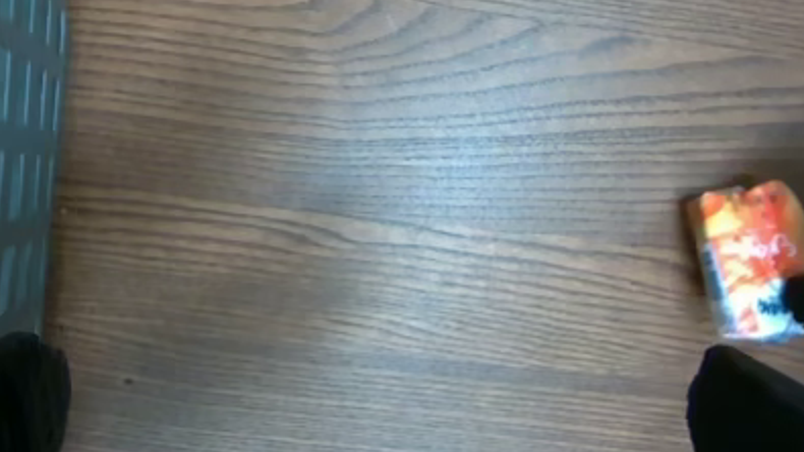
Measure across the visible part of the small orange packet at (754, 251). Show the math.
Physical size ≈ 7.9 cm
Edges: (739, 188), (777, 338)
Apparent size = √((777 - 739)² + (338 - 188)²) = 155 px
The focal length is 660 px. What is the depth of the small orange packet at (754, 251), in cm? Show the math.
Depth = focal length · physical size / apparent size = 660 · 7.9 / 155 = 33.6 cm
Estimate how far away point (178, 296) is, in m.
0.35
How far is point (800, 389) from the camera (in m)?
0.08
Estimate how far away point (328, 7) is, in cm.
36.5
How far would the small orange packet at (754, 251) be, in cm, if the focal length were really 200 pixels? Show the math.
Depth = focal length · physical size / apparent size = 200 · 7.9 / 155 = 10.2 cm
